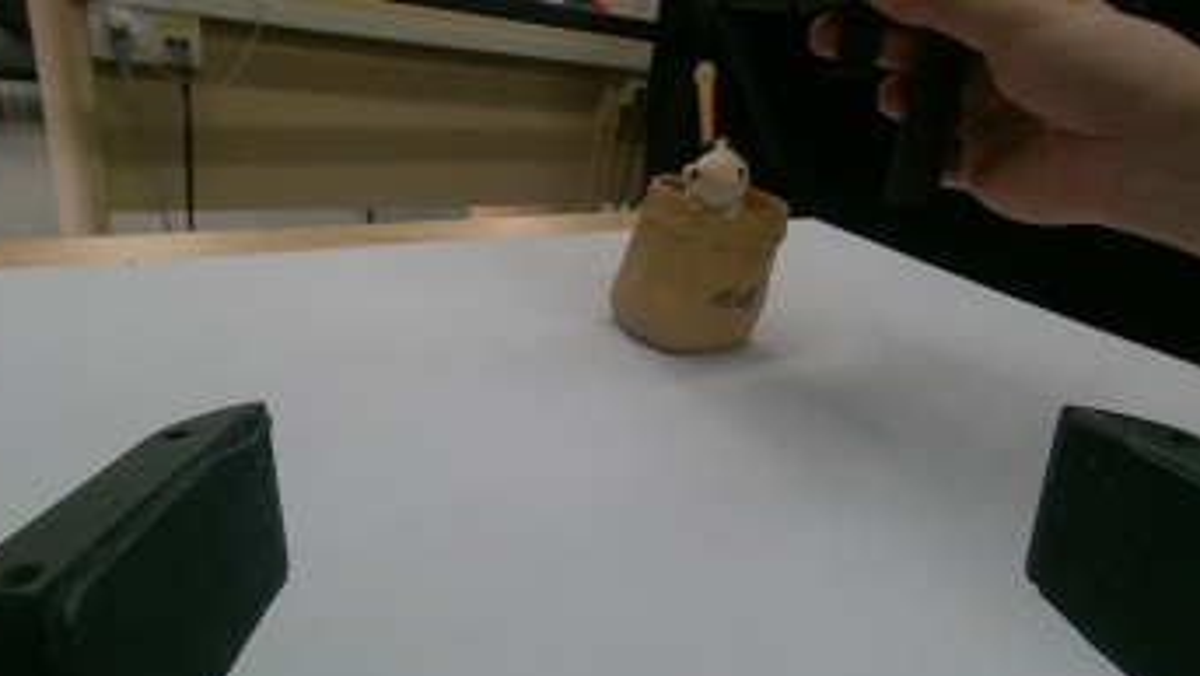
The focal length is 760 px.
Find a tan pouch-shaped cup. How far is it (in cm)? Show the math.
Position in the image: (687, 295)
Opposite edges: (671, 347), (715, 210)
Span in pixels = √((715 - 671)² + (347 - 210)²) = 144 px
True span ≈ 7.1 cm
Distance from the camera = focal length × true span / span in pixels = 760 × 7.1 / 144 = 37.5 cm
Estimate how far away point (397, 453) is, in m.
0.278
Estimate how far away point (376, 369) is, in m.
0.330
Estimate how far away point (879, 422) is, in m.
0.371
